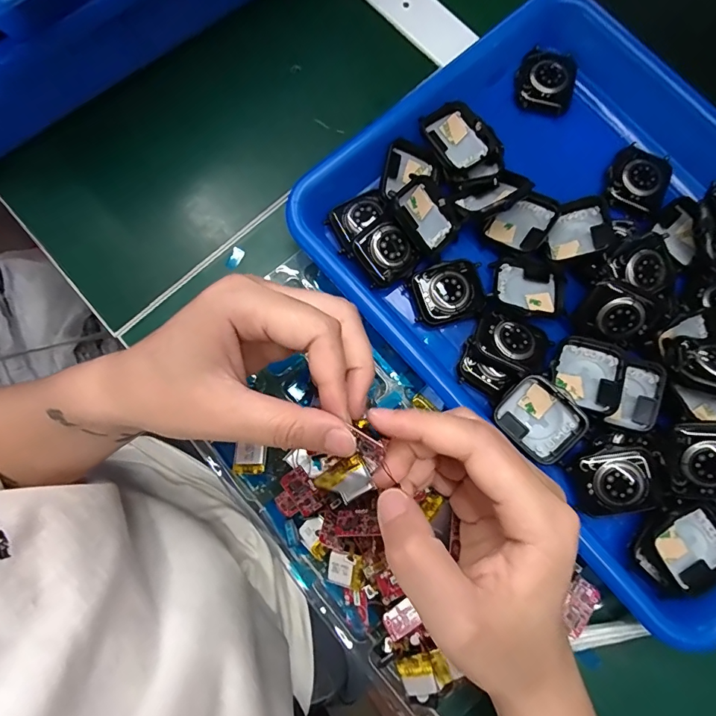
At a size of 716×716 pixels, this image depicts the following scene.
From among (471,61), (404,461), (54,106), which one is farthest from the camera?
(54,106)

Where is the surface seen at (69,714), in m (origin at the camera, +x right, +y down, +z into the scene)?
(-0.110, 0.136, 0.165)

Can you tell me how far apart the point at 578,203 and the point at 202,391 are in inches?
9.44

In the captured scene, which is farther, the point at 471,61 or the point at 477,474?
the point at 471,61

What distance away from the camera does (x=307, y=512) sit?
0.244m

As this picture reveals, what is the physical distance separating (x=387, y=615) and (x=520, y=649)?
9.2 cm

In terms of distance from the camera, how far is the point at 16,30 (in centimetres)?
24.3

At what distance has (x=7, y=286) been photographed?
0.704m

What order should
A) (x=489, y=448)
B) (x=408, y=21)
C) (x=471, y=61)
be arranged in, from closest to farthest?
(x=489, y=448), (x=471, y=61), (x=408, y=21)

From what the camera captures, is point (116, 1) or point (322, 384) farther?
point (116, 1)

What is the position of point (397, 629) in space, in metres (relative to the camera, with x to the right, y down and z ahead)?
(0.021, 0.145, 0.231)

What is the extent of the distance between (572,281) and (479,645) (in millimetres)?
209

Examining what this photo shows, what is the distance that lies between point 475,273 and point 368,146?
0.100 meters

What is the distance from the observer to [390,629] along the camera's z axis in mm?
231

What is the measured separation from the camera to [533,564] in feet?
0.506

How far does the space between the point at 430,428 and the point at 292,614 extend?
304 mm

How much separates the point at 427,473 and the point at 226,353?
0.348ft

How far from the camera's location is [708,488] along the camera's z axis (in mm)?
227

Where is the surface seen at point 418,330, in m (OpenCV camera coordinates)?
(0.037, -0.017, 0.266)

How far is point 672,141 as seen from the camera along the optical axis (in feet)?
1.018

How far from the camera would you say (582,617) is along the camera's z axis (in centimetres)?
23.4

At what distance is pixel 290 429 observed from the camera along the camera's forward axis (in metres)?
0.167
